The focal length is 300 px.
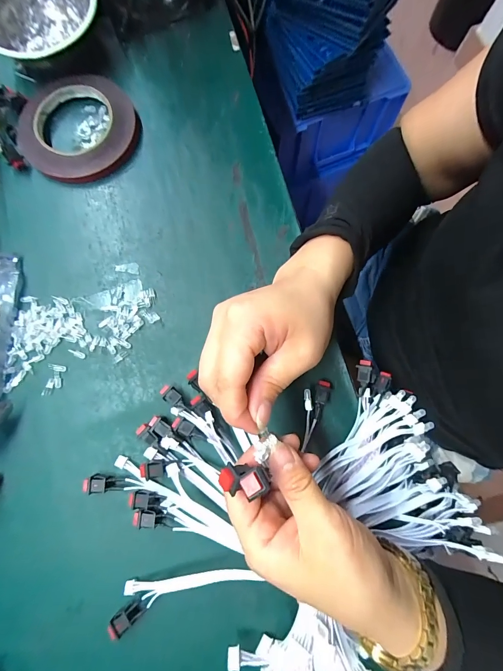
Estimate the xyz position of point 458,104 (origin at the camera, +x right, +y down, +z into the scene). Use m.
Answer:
(0.155, -0.173, 0.227)

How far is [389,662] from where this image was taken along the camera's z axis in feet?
0.571

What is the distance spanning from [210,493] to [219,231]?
0.794 feet

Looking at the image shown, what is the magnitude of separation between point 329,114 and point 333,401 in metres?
0.714

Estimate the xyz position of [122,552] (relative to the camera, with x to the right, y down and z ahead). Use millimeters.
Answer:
(-107, 180, 251)

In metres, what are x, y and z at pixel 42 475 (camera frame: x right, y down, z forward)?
(-0.183, 0.123, 0.266)

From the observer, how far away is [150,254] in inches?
11.91

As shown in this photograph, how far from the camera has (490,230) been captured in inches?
6.99

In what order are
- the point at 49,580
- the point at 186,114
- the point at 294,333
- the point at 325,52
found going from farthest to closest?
the point at 325,52, the point at 186,114, the point at 49,580, the point at 294,333

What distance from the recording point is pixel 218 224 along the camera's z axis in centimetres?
30.6

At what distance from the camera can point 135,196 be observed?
317 mm

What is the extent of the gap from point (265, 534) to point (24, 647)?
0.234 metres

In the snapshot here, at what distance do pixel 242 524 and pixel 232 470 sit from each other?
0.037 m

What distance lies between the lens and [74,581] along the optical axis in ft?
0.805

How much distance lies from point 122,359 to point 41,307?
0.095m

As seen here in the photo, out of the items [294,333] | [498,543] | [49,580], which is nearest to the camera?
[294,333]

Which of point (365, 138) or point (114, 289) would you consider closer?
point (114, 289)

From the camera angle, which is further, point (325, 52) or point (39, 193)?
point (325, 52)

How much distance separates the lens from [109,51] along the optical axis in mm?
350

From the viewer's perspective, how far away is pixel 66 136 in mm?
329

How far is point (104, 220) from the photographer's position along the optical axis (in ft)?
1.017

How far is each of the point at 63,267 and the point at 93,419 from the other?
0.152m

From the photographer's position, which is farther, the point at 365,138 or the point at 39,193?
the point at 365,138
